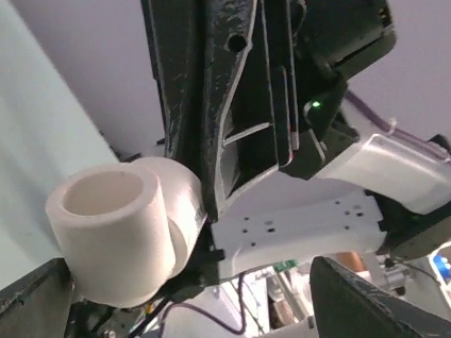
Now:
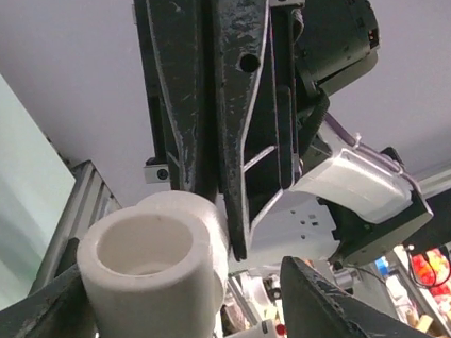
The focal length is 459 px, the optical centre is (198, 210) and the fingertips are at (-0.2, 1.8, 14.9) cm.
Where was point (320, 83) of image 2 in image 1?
[337, 66]
